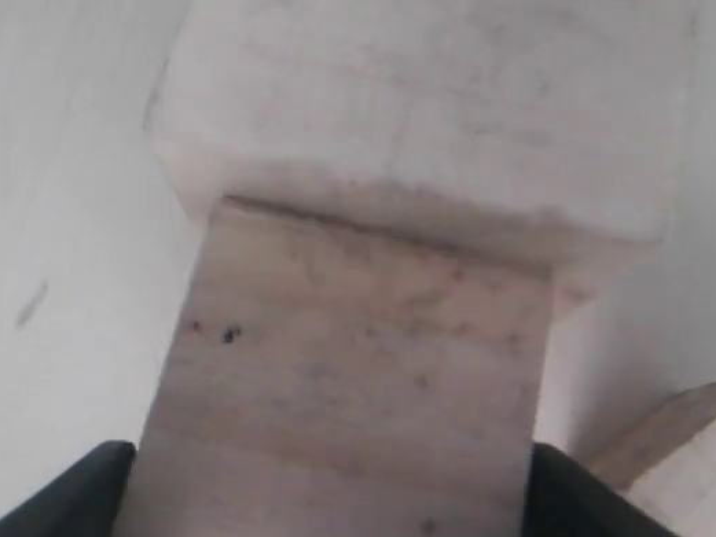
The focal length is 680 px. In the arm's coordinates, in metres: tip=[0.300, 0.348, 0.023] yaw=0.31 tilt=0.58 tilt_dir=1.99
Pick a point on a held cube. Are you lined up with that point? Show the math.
Held cube: pixel (353, 398)
Going straight down, the gripper lands at: (320, 481)
Error right in the picture: about 0.005 m
Error up in the picture: about 0.013 m
Picture right, in the arm's axes = (cos(yaw), sin(yaw)) = (cos(0.31), sin(0.31)) = (0.952, 0.305)
Picture up, in the arm's axes = (-sin(yaw), cos(yaw)) = (-0.305, 0.952)
Move = error right * picture right + error up * picture up = 0.005 * (0.952, 0.305) + 0.013 * (-0.305, 0.952) = (0.001, 0.014) m
New position = tip + move = (0.300, 0.348) + (0.001, 0.014) = (0.301, 0.362) m
Distance to move = sqrt(0.001^2 + 0.014^2) = 0.014 m
Lined up (within 0.02 m)? 0.014 < 0.02, so yes
